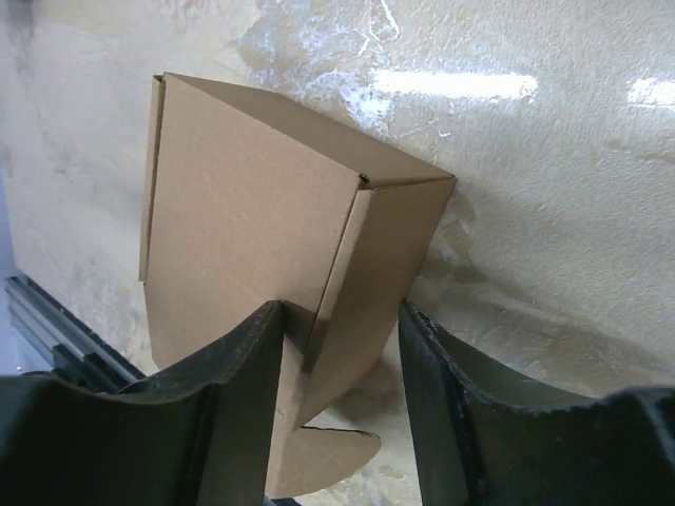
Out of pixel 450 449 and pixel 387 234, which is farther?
pixel 387 234

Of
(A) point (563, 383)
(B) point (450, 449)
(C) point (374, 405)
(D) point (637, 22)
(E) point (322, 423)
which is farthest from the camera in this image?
(E) point (322, 423)

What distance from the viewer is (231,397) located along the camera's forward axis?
0.260 ft

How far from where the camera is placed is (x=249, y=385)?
0.304 feet

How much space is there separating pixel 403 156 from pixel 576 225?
0.217ft

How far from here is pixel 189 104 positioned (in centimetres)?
15.9

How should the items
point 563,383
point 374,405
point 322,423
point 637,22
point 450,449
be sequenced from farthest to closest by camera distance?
point 322,423
point 374,405
point 563,383
point 637,22
point 450,449

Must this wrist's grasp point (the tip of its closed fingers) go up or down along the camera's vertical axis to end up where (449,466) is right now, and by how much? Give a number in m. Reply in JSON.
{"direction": "down", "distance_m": 0.022}

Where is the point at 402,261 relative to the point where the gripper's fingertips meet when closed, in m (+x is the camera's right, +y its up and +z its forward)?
(0.023, 0.017, 0.009)

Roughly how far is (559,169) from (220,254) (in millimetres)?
127

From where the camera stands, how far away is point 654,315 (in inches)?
5.05

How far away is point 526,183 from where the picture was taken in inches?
5.68

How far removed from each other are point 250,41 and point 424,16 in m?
0.101

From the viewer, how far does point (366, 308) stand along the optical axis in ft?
0.506

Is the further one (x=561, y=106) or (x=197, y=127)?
(x=197, y=127)

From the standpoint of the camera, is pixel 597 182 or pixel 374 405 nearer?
pixel 597 182

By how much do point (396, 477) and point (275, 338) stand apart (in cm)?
12.8

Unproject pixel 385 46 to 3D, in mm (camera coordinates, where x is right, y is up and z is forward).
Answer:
(16, 86, 168)

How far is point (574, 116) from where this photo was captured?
132 millimetres

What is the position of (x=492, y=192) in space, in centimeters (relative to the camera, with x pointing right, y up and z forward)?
(5.4, 2.5, 15.2)

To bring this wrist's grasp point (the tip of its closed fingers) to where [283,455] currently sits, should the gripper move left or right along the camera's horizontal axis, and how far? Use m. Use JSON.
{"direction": "left", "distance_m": 0.023}

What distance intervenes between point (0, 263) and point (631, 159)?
0.734 meters

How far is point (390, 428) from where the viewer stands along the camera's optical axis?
0.670 ft

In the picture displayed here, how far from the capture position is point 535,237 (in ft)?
0.478

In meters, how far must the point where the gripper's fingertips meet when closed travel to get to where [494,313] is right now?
0.060

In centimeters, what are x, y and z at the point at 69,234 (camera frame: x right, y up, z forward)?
(-28.6, 2.6, 42.4)
